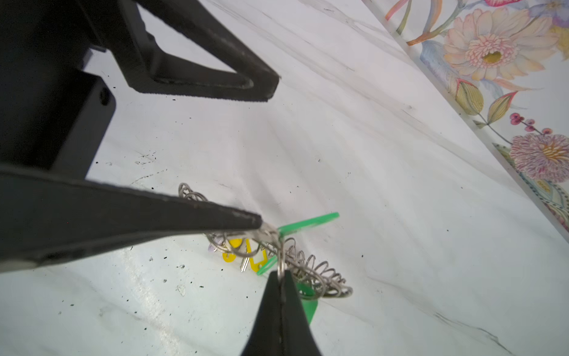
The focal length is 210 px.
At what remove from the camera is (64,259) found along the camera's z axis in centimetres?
7.1

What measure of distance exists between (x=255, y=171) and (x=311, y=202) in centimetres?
9.1

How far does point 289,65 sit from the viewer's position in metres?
0.349

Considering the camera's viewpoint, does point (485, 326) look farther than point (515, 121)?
No

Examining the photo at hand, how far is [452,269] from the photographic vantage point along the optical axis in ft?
1.030

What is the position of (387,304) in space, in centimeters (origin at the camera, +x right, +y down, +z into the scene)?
(13.8, 15.8, 28.8)

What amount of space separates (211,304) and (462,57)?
0.552 metres

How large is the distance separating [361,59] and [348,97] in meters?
0.087

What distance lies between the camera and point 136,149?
0.277m

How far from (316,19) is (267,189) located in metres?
0.326

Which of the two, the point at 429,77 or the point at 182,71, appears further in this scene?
the point at 429,77

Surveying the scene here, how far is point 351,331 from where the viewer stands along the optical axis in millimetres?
273

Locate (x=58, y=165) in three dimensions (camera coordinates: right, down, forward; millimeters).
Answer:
(-84, -4, 74)

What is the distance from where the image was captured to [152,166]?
27.6cm

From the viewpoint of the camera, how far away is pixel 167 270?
0.253 meters

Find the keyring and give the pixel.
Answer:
(323, 276)

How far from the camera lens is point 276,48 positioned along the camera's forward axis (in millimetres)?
352

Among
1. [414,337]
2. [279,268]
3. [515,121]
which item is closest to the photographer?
[279,268]
